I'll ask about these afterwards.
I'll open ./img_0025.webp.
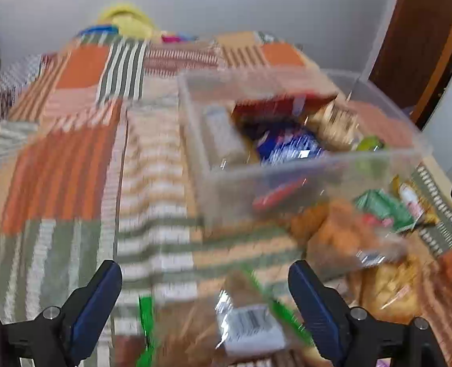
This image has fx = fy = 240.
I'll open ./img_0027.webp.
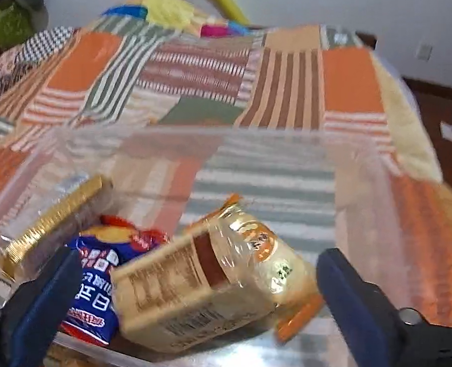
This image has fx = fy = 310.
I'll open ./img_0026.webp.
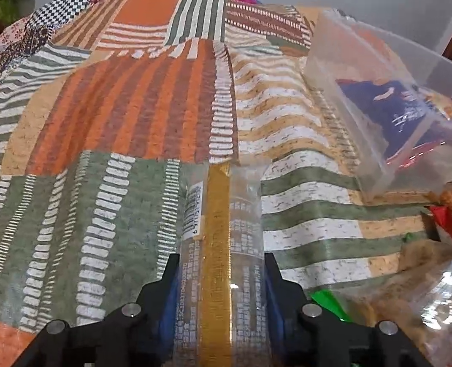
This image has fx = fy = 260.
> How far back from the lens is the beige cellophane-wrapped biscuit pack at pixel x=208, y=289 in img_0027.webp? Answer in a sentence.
The camera sees the beige cellophane-wrapped biscuit pack at pixel x=208, y=289 in img_0027.webp at a depth of 0.126 m.
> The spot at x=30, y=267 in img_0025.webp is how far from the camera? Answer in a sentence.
Along the camera's viewing axis, the spot at x=30, y=267 in img_0025.webp is 0.161 m out.
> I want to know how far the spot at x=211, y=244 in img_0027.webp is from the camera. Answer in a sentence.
The camera is separated from the spot at x=211, y=244 in img_0027.webp by 0.140 m.
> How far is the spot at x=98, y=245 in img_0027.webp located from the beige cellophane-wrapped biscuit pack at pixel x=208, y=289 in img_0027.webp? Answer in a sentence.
From the spot at x=98, y=245 in img_0027.webp to the beige cellophane-wrapped biscuit pack at pixel x=208, y=289 in img_0027.webp it is 0.086 m.
